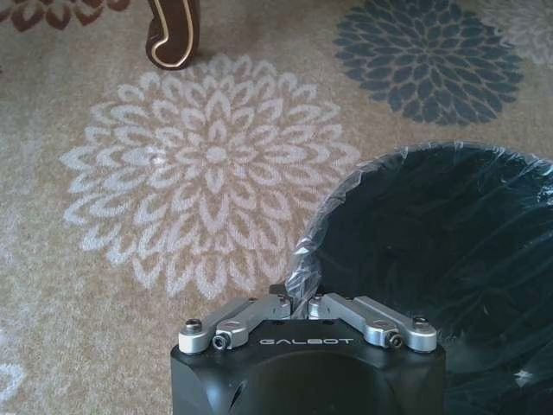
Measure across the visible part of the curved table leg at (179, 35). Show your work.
Real size ≈ 8.7 cm
Edges: (149, 35), (199, 35)
Size in the image = 199 − 149 = 50 px
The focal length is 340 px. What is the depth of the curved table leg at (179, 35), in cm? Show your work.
Distance from the camera = focal length × real size / size in the image = 340 × 8.7 / 50 = 59.2 cm
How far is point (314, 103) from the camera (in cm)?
59.6
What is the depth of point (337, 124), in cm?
57.9
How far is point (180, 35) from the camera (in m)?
0.550
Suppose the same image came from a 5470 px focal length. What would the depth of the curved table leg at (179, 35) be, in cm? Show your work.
Distance from the camera = focal length × real size / size in the image = 5470 × 8.7 / 50 = 951.8 cm
